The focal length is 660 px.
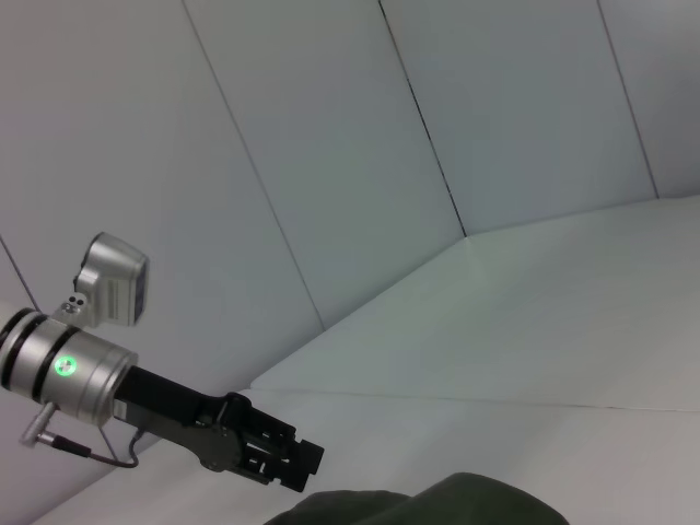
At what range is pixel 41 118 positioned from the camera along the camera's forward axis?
0.879 meters

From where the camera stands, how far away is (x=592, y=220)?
3.591 feet

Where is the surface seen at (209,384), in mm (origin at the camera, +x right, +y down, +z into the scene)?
(-220, 179, 993)

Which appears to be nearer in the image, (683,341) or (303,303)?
(683,341)

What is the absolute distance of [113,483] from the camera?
827mm

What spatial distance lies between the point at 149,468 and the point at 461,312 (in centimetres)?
45.1

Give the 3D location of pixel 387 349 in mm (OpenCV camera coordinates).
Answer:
(42, 114, 888)

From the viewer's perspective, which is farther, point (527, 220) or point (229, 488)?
point (527, 220)

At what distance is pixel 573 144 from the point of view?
1.128m

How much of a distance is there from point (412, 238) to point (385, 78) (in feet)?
1.041

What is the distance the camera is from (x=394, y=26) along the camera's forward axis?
1.299 meters

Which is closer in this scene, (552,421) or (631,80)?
(552,421)

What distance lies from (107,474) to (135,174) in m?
0.412

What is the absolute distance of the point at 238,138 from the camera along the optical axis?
3.545 ft

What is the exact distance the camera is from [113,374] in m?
0.451

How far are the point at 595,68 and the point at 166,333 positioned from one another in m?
0.772

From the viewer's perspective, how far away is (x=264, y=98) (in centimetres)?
111.5
